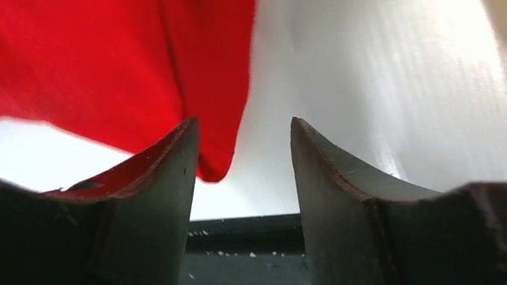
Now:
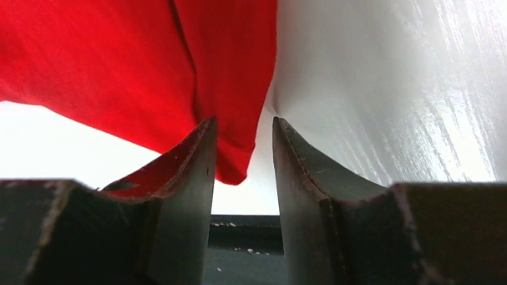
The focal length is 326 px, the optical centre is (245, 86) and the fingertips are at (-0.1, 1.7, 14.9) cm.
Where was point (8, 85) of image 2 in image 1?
[15, 103]
